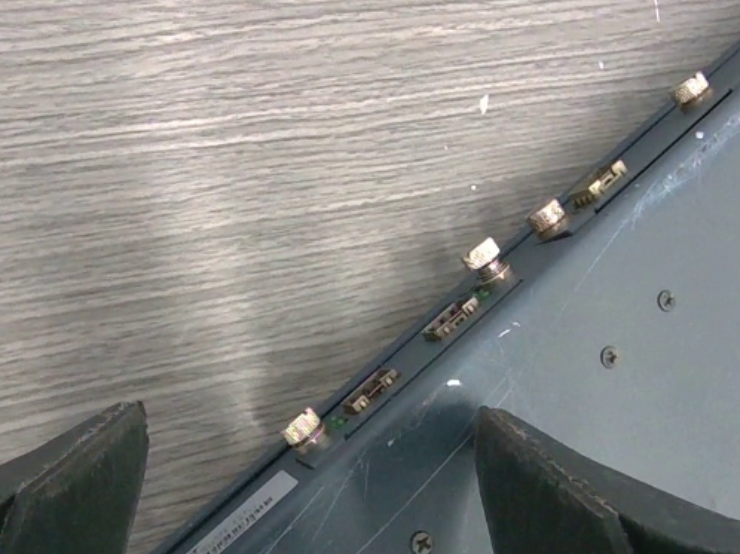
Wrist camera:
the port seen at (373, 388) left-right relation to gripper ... Right.
